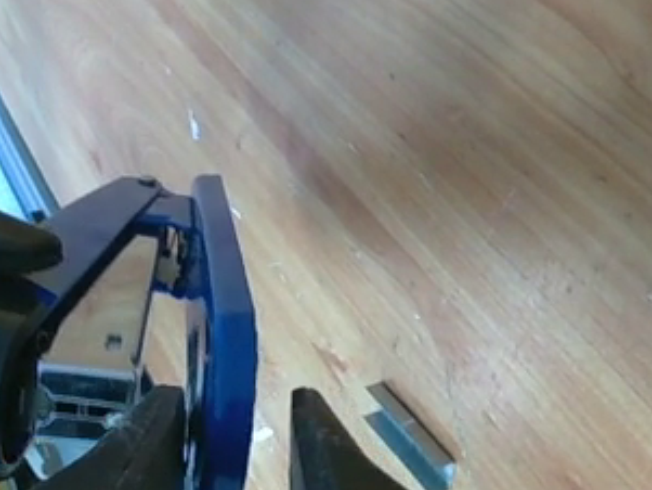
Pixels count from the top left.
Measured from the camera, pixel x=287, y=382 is 32.9 cm away.
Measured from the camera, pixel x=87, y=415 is 14.4 cm away.
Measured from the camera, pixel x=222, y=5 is 28.9 cm away.
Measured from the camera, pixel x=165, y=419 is 12.5 cm away.
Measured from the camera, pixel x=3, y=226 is 16.0 cm away.
